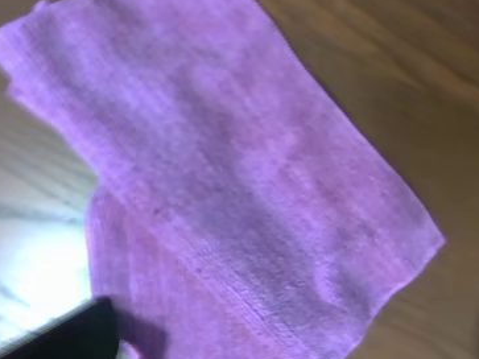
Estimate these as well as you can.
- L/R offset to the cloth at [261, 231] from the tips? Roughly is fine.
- Left by 0.03 metres.
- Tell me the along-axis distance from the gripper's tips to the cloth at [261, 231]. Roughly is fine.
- Approx. 0.18 metres.
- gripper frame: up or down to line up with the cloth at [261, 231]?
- Down.
